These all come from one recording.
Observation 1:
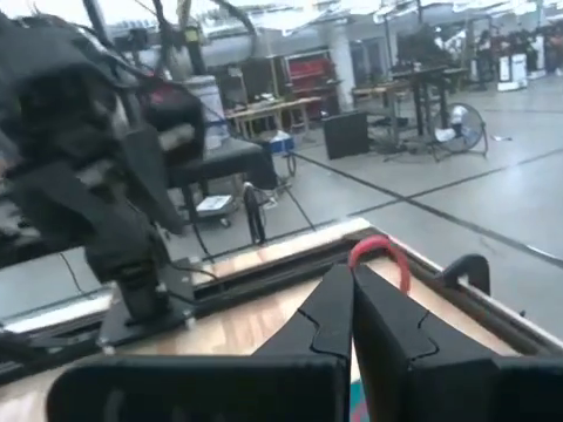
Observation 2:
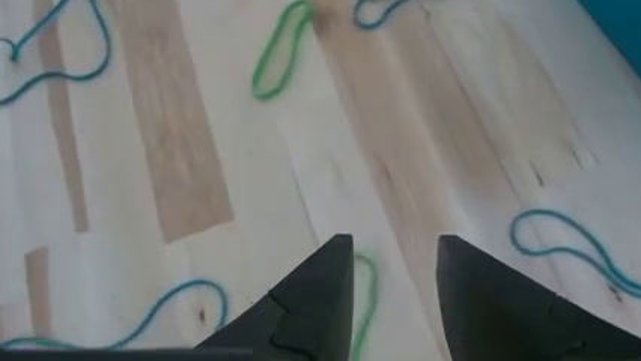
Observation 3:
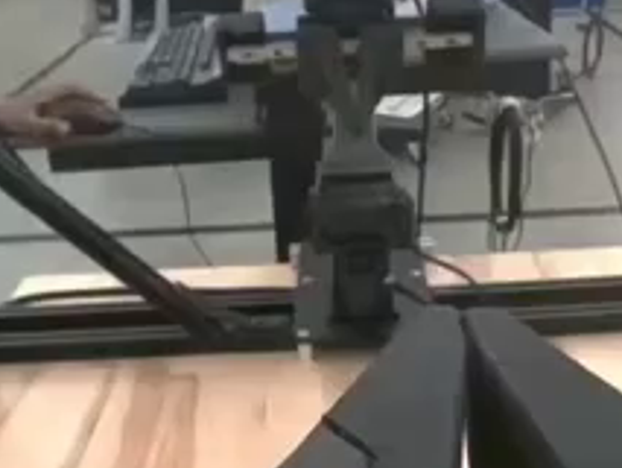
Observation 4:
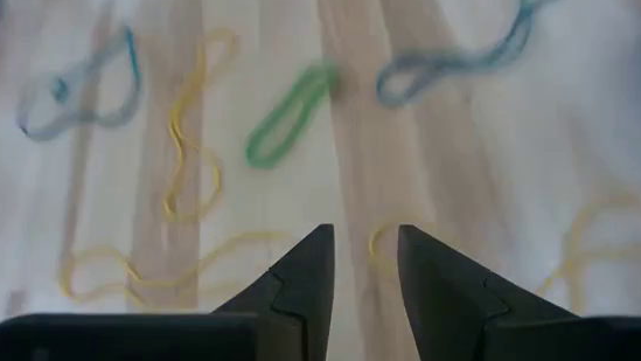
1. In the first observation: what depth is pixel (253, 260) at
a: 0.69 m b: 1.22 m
a
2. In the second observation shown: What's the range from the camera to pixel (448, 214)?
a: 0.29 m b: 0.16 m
a
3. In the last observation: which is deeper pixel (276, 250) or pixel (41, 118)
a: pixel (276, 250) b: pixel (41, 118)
b
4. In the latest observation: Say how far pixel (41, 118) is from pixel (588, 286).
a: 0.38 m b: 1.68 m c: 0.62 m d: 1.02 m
a
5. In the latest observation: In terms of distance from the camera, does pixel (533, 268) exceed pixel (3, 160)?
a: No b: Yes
a
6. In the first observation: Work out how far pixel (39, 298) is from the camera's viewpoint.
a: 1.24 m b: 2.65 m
b
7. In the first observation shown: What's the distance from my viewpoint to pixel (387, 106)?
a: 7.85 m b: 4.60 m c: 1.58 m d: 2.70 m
b
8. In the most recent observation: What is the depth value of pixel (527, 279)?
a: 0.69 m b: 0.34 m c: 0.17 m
c
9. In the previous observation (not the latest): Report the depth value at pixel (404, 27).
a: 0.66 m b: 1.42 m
a
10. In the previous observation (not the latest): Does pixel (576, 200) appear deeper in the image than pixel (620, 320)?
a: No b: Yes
b
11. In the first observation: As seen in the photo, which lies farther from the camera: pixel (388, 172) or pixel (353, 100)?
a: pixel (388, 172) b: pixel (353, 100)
b
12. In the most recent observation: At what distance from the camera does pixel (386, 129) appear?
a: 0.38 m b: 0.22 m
b
